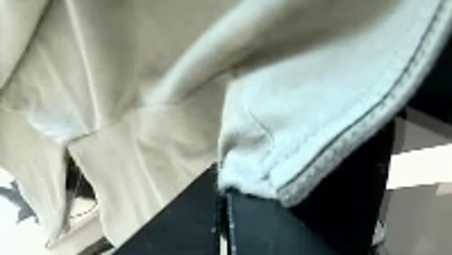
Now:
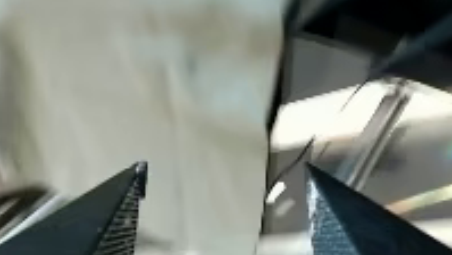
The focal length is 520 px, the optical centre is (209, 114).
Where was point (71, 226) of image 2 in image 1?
on the gripper
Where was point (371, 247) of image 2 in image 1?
on the gripper
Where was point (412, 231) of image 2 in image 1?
on the gripper
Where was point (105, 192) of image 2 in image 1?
on the gripper
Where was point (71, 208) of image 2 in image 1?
on the gripper
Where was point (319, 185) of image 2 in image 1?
on the gripper
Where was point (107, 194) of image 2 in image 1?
on the gripper
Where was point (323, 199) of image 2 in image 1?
on the gripper
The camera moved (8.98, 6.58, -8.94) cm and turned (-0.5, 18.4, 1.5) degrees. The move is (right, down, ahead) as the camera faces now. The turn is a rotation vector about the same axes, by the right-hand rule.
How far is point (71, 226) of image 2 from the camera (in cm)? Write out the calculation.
In image 1: it moves with the camera, so can't triangulate
Depth ~ 11.8 cm
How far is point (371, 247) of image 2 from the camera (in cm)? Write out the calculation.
In image 1: it moves with the camera, so can't triangulate
Depth ~ 11.3 cm
